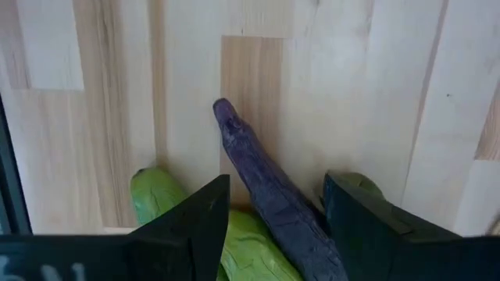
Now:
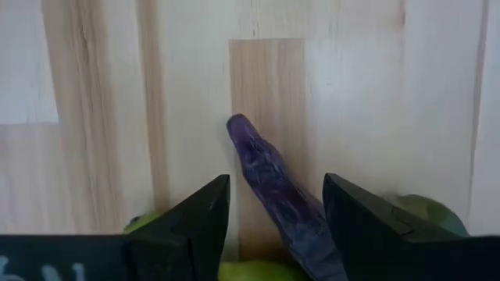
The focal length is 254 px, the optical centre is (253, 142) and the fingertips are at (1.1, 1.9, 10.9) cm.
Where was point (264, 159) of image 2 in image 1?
[239, 135]
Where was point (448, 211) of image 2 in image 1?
[374, 186]
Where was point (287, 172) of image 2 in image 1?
[258, 146]
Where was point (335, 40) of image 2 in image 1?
[309, 41]
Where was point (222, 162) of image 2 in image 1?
[209, 132]
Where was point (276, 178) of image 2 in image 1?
[248, 148]
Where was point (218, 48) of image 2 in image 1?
[212, 41]
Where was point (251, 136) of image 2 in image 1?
[230, 117]
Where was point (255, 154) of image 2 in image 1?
[233, 130]
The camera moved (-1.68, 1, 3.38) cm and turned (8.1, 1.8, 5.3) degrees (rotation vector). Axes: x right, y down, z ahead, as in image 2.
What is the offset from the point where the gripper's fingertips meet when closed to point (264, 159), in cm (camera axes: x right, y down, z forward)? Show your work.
Match in image 1: (239, 135)
Lens distortion: small
Without the rotation = (239, 135) rotated by (-8.1, -1.8, -5.3) degrees = (232, 173)
Parallax in x = 232 − 264 = -32 px
Pixels from centre = 232 − 253 = -21 px
Depth = (focal length × move right − pixels from centre × move ahead) ÷ parallax = (254 × (-1.68) − (-21) × 3.38) ÷ (-32) = (-426.72 − (-70.98)) ÷ (-32) = -355.74 ÷ (-32) = 11.1 cm
Right of the camera = (x − centre x) × depth ÷ focal length = (264 − 253) × 11.1 ÷ 254 = 0.5 cm
Down from the camera = (y − centre y) × depth ÷ focal length = (159 − 142) × 11.1 ÷ 254 = 0.7 cm
Offset = (right, down, depth) − fingertips = (0.5, 0.7, 11.1) − (1.1, 1.9, 10.9) = (-0.6, -1.2, 0.2) cm
Between the fingers? maybe
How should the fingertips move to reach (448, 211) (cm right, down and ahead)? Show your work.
Match in image 1: (374, 186)
Lens distortion: small
Without the rotation = (374, 186) rotated by (-8.1, -1.8, -5.3) degrees = (373, 212)
Parallax in x = 373 − 448 = -75 px
Pixels from centre = 373 − 253 = 120 px
Depth = (focal length × move right − pixels from centre × move ahead) ÷ parallax = (254 × (-1.68) − 120 × 3.38) ÷ (-75) = (-426.72 − 405.6) ÷ (-75) = -832.32 ÷ (-75) = 11.1 cm
Right of the camera ≈ 8.7 cm
Down from the camera ≈ 3.1 cm
Offset = (right, down, depth) − fingertips = (8.7, 3.1, 11.1) − (1.1, 1.9, 10.9) = (7.6, 1.2, 0.2) cm
Between the fingers? no
